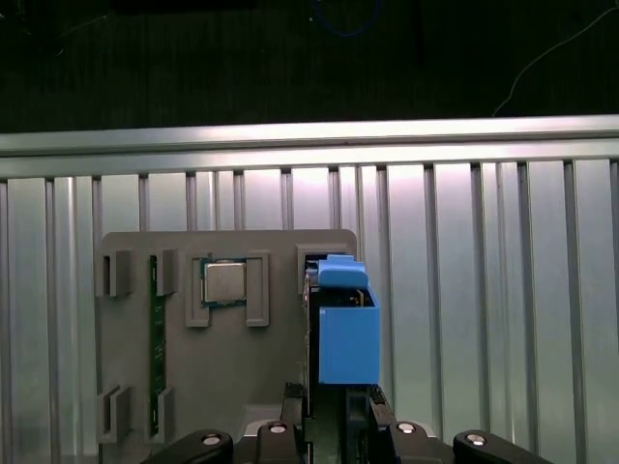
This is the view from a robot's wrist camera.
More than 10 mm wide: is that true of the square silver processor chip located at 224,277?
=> yes
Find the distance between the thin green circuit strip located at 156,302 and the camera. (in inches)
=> ~11.4 in
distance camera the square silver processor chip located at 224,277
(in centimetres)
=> ~29.7 cm
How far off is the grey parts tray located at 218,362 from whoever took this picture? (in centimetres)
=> ~30.6 cm
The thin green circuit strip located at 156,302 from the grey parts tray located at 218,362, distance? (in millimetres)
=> ~69 mm
